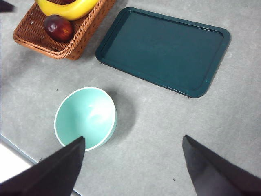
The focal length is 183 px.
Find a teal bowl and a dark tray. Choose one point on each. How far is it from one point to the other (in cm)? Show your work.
Teal bowl: at (85, 118), depth ~ 38.8 cm
Dark tray: at (163, 51), depth ~ 40.2 cm
Difference across the image ~ 22.1 cm
Depth difference = 40.2 - 38.8 = 1.4 cm
Total distance = sqrt(difference across the image**2 + depth difference**2) = sqrt(22.1**2 + 1.4**2) = 22.1 cm
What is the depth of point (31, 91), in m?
0.456
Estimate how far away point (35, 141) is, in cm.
40.4
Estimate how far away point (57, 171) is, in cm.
8.6
